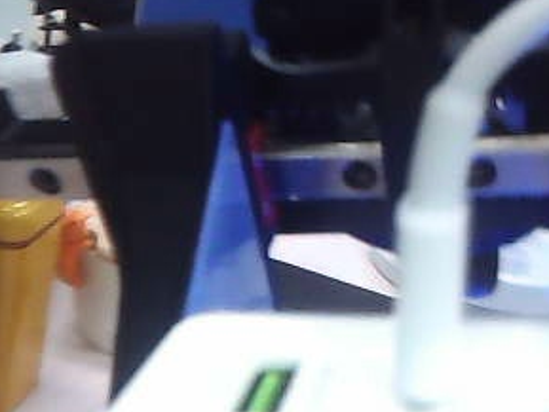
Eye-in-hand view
[request] distance the spot at pixel x=344, y=0 and the spot at pixel x=333, y=135
Answer in m.
[reply] 0.023m
[request] What is the distance between the camera and the spot at pixel x=407, y=48, in m?
[reply] 0.139m
[request] How far is the spot at pixel x=173, y=253 to the spot at pixel x=310, y=69, in m?
[reply] 0.045m
[request] Let me know the depth of the spot at pixel x=54, y=219. Answer in m.
[reply] 0.472m
[request] The spot at pixel x=310, y=69 closer than 0.098m to the lens? (Y/N)
[reply] N
[request] is the spot at pixel x=173, y=253 behind the spot at pixel x=48, y=160 depth-wise
(Y/N)
[reply] N
[request] dist the spot at pixel x=54, y=219 to the spot at pixel x=407, y=48, in m?
[reply] 0.363m
